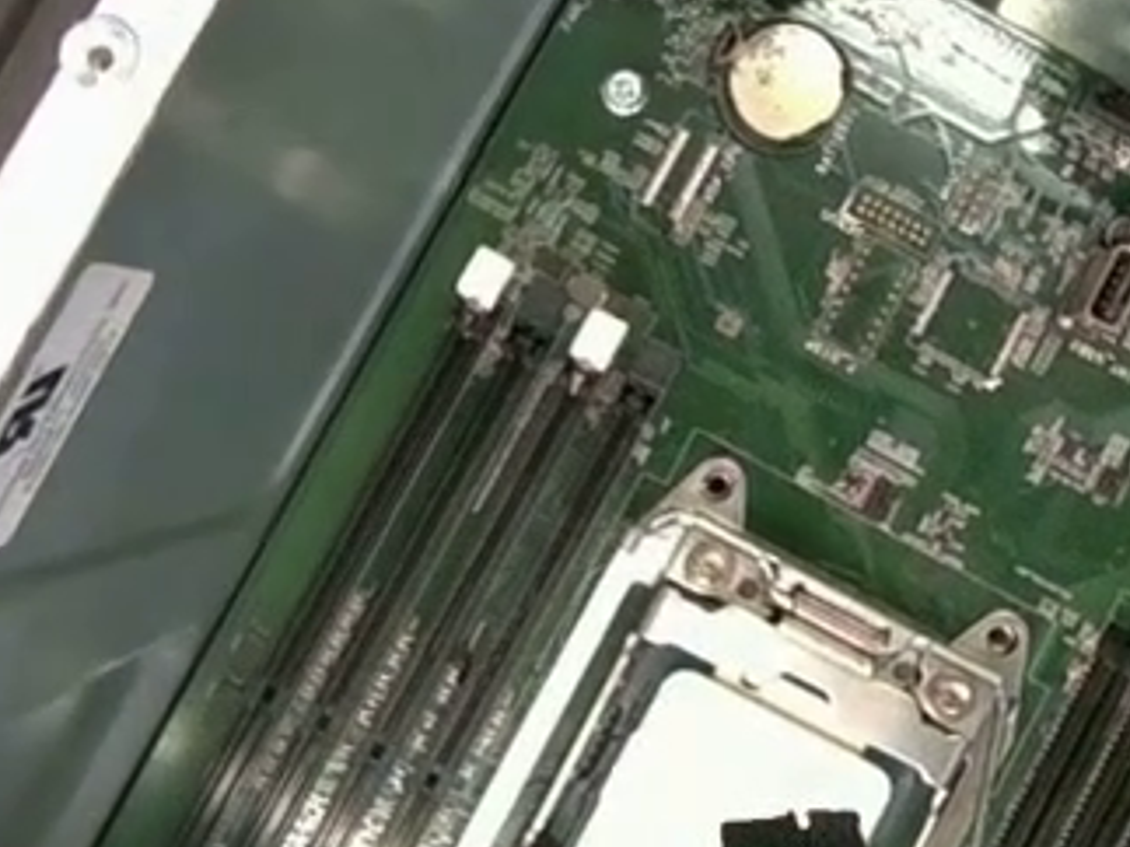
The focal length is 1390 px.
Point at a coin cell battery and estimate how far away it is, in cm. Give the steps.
Pixel: (778, 85)
Opposite edges: (781, 22), (781, 145)
Span in pixels = 145 - 22 = 123 px
True span ≈ 2.1 cm
Distance from the camera = focal length × true span / span in pixels = 1390 × 2.1 / 123 = 23.7 cm
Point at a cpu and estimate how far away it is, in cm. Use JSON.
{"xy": [659, 785], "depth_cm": 22.7}
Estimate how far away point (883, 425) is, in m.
0.24
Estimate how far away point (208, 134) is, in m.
0.13
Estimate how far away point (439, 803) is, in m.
0.23
